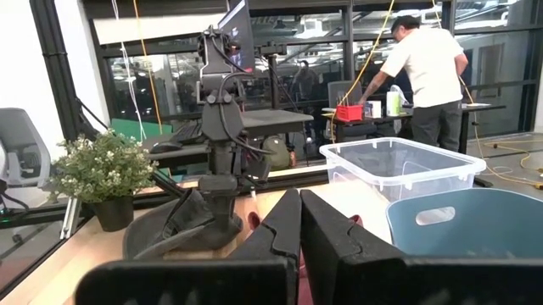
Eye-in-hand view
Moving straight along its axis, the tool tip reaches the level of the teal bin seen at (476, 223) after 0.23m.
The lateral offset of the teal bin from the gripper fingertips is 0.27m right.
